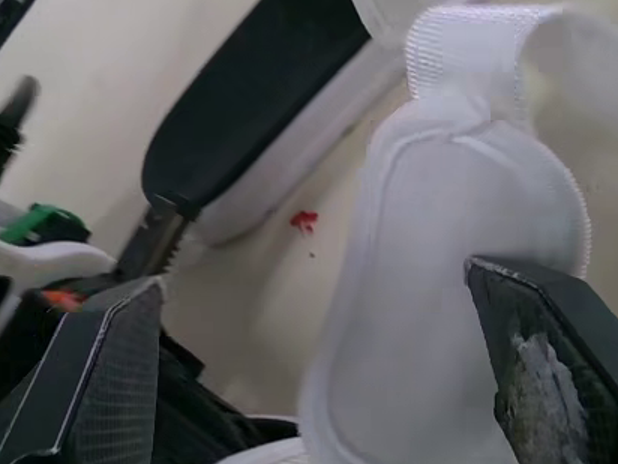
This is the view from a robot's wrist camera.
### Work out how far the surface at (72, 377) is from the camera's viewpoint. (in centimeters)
6.6 centimeters

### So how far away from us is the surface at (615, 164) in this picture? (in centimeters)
15.8 centimeters

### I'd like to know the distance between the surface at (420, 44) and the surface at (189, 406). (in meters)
0.107 meters

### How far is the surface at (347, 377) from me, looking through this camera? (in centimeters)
11.4 centimeters

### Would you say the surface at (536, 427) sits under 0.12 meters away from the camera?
Yes

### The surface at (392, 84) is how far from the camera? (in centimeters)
22.2 centimeters

